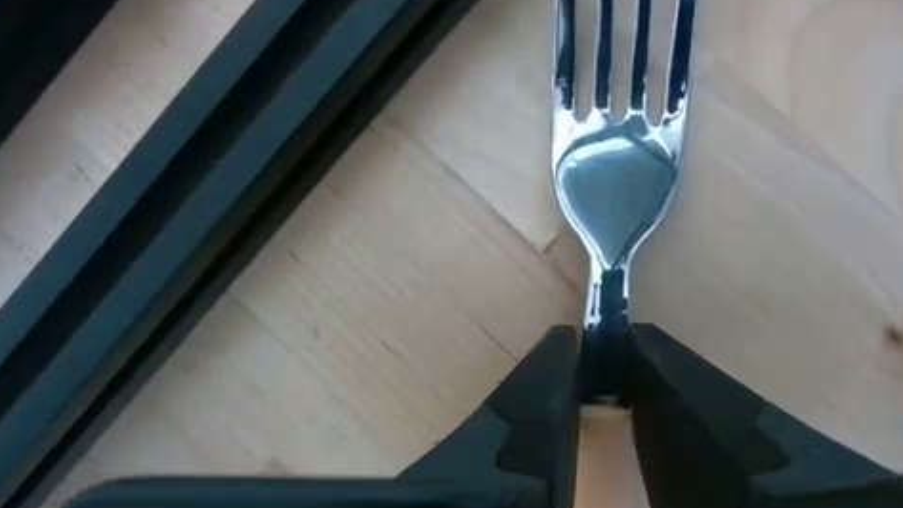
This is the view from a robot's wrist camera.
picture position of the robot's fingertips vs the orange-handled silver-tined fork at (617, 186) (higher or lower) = lower
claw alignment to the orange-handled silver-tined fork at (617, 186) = 0 centimetres right / 3 centimetres up
